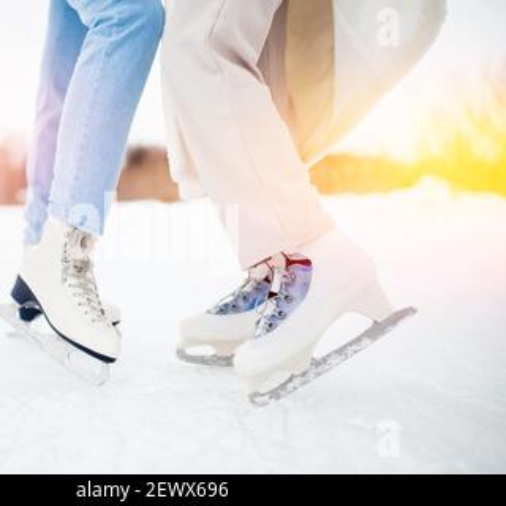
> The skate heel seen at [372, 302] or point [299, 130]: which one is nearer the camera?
It looks like the skate heel seen at [372, 302] is nearer.
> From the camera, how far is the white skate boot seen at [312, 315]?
It's about 1.093 m away.
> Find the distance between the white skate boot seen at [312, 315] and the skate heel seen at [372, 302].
The distance is about 0.088 m.
